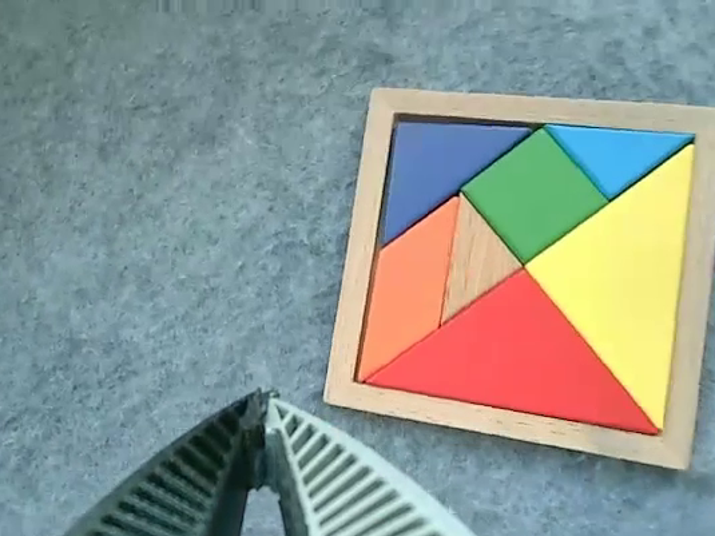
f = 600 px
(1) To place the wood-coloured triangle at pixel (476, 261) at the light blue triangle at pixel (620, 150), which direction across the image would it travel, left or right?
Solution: right
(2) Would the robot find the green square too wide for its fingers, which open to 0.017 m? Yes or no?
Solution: yes
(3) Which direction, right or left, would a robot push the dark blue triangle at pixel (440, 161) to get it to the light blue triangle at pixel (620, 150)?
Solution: right
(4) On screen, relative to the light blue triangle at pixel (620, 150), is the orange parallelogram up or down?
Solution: down
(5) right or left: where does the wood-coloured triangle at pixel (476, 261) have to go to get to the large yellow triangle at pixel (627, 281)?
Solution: right
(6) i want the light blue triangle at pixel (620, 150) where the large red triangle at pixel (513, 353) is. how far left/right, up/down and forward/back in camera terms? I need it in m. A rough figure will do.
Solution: left by 0.04 m, then down by 0.07 m, then back by 0.00 m
